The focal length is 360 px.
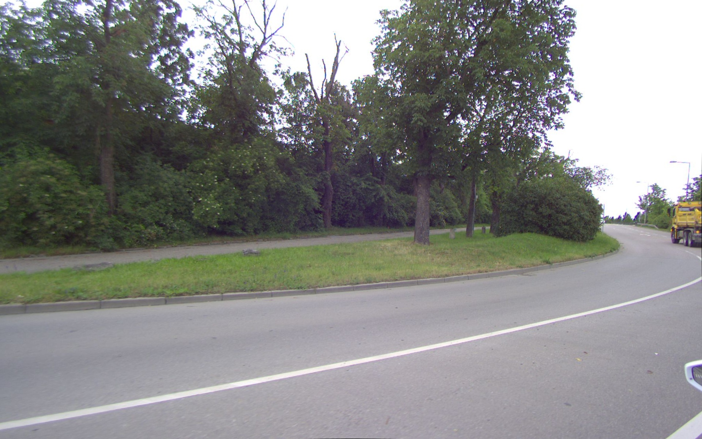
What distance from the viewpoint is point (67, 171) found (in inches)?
480

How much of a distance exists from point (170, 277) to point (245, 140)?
12.3 metres

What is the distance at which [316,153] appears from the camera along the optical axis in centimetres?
2391

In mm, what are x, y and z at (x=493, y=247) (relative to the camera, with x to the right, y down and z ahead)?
(5702, 1004, 14703)

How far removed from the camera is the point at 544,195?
20684mm

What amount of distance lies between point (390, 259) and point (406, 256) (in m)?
0.95

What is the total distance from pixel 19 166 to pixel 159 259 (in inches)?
246

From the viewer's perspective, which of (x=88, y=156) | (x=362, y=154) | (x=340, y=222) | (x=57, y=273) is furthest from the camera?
(x=362, y=154)

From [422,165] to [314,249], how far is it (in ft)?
22.9

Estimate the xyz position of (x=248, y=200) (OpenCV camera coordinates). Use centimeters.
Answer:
(-534, -104, 1817)

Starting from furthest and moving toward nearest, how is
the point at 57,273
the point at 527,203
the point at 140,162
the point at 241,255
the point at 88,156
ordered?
the point at 527,203
the point at 140,162
the point at 88,156
the point at 241,255
the point at 57,273

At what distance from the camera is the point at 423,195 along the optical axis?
17.4 meters

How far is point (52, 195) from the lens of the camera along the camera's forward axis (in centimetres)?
1195

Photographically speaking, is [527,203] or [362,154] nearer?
[527,203]

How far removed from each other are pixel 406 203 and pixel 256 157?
58.4 ft

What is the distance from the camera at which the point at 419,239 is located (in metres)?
17.4

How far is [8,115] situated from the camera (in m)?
13.5

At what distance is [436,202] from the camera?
39.6 meters

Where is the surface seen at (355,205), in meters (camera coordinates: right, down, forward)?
(0.17, -1.24, 27.79)

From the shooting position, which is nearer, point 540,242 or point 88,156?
point 88,156

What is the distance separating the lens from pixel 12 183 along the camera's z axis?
11.3 m

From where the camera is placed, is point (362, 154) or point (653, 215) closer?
point (362, 154)

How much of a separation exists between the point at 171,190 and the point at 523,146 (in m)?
17.1
